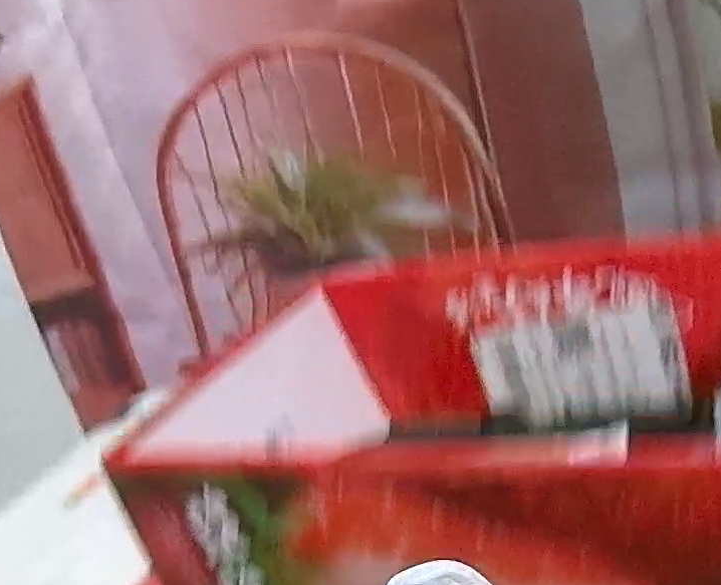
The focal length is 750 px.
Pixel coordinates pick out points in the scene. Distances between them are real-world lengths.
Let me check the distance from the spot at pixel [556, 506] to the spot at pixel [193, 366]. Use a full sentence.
The distance separating the spot at pixel [556, 506] and the spot at pixel [193, 366] is roughly 817 mm.
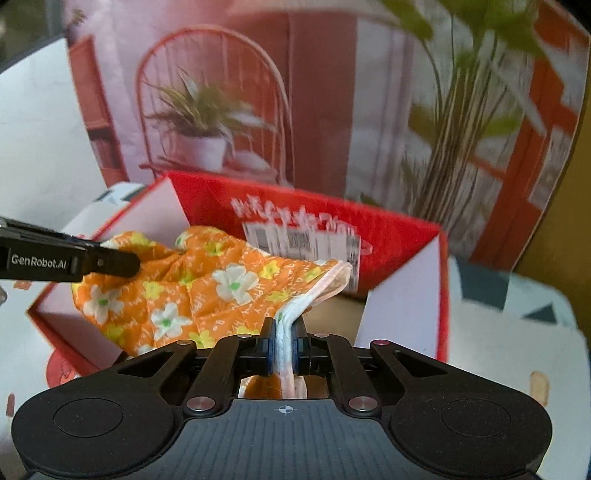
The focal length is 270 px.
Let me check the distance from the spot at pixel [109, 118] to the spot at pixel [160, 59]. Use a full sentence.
The distance separating the spot at pixel [109, 118] and the spot at pixel [160, 59] is roughly 304 mm.
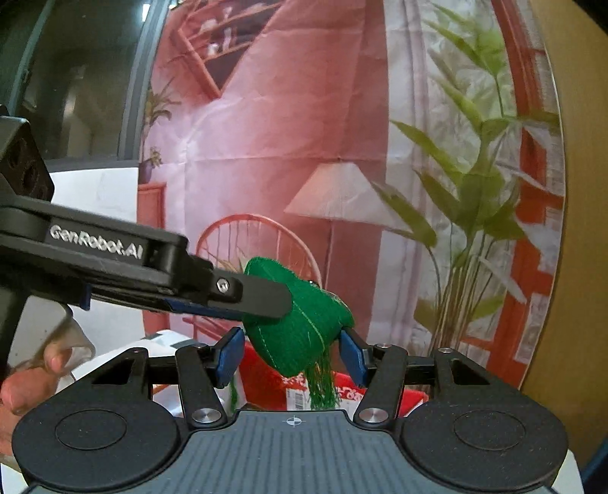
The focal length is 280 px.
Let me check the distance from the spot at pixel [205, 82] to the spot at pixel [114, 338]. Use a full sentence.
The distance separating the spot at pixel [205, 82] and the spot at pixel [114, 338] is roughly 1117 mm.
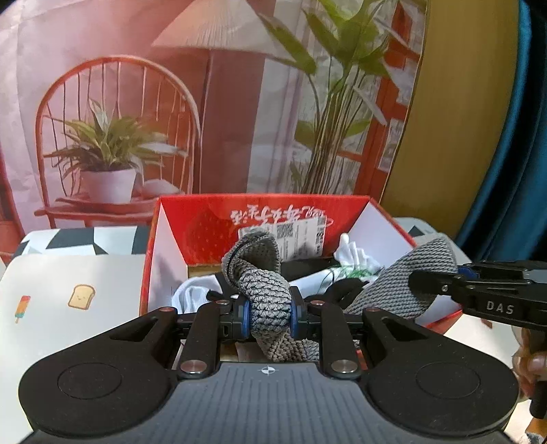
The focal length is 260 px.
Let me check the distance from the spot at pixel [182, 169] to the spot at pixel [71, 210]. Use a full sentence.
The distance separating the spot at pixel [182, 169] and the spot at pixel [71, 210] is roughly 323 mm.
